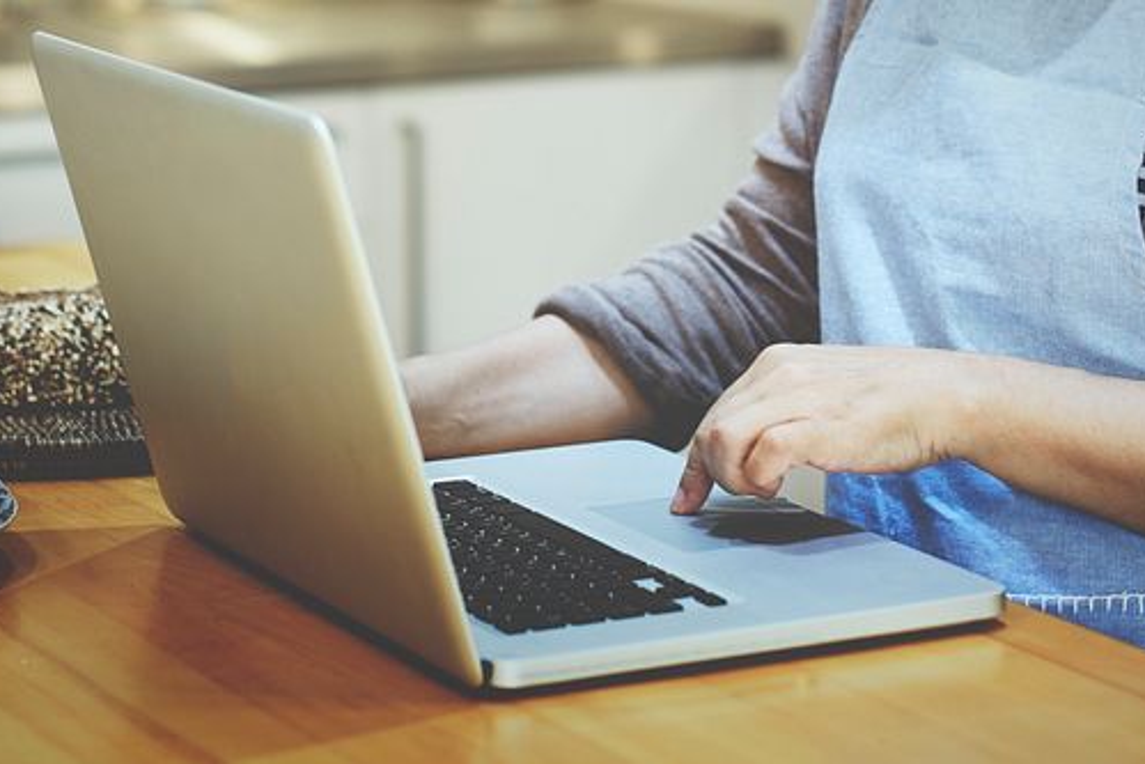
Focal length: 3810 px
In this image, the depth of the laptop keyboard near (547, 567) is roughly 1.62 meters.
